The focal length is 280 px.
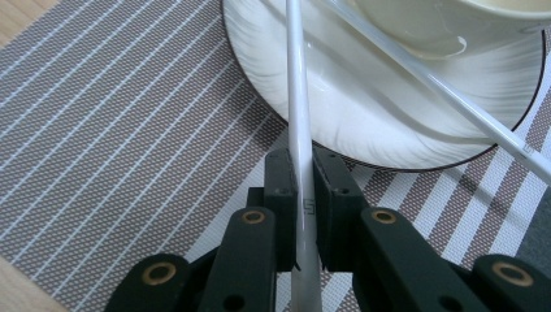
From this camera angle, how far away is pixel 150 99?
0.521 ft

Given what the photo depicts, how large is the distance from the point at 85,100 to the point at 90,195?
2.08 inches

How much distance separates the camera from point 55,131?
0.150m

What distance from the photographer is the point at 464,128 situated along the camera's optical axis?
159 millimetres

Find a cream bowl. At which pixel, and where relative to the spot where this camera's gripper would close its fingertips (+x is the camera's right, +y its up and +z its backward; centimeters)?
(455, 25), offset (6.6, 6.0, -0.3)

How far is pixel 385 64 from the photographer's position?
0.564 ft

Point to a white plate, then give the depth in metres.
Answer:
(363, 122), 0.161 metres

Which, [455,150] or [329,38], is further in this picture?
[329,38]

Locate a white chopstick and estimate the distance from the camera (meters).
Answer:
(295, 83), 0.123 meters

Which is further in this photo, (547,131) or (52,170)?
(547,131)

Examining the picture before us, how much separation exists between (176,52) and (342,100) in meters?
0.102

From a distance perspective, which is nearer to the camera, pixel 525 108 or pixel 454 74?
pixel 525 108

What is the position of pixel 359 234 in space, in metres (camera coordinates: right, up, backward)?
(0.021, -0.020, -0.071)

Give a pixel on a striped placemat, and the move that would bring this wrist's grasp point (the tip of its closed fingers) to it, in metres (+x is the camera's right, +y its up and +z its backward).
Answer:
(130, 130), offset (-0.088, 0.020, -0.042)

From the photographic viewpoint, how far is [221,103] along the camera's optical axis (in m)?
0.163

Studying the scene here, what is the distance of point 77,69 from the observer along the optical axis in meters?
0.158

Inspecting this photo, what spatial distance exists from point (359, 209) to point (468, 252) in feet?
0.417

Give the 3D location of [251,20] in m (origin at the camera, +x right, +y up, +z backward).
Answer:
(-0.013, 0.077, -0.159)

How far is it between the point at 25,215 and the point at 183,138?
85 mm

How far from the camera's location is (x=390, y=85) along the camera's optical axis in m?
0.169

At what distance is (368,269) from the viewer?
68 mm
